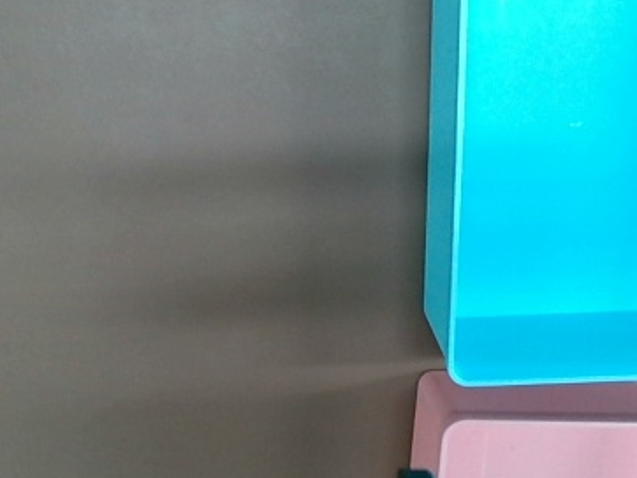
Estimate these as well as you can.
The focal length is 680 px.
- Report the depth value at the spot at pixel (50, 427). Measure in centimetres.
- roughly 54.8 centimetres
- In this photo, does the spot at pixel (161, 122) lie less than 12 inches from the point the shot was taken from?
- no
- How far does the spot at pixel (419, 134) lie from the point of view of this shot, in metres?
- roughly 0.525 metres
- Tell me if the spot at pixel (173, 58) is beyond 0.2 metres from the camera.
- yes
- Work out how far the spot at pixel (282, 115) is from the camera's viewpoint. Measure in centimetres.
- roughly 51.0 centimetres
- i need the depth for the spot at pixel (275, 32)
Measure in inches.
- roughly 19.5 inches
